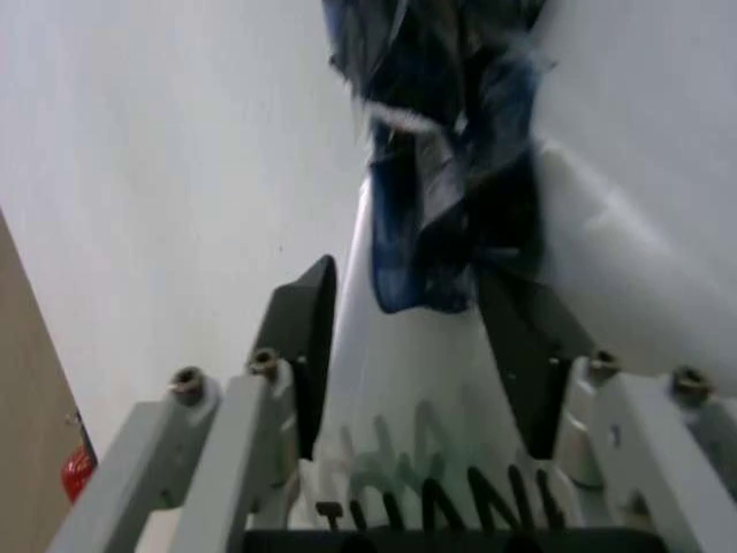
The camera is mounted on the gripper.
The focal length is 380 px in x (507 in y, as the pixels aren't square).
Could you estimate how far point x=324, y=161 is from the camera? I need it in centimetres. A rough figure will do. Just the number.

19

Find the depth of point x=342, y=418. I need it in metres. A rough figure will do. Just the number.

0.17

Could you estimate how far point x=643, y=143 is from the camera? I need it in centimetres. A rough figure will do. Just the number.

12

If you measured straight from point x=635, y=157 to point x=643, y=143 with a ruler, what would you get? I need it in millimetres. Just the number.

4

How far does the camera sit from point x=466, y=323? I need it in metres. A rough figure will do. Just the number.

0.14

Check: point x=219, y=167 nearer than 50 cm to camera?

yep

